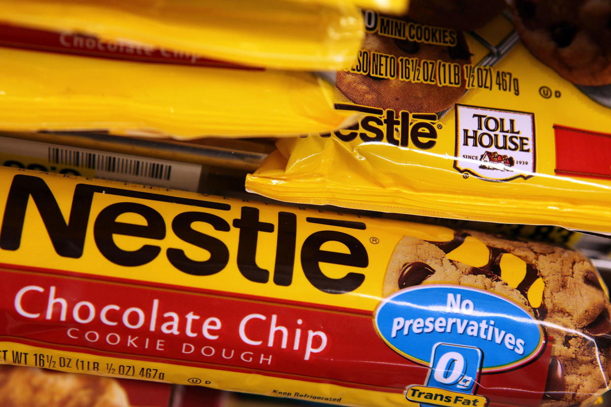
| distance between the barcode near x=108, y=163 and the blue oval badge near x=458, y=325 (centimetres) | 12.0 |
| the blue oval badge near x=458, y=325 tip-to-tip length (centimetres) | 5.0 |
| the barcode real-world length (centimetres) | 3.9 |
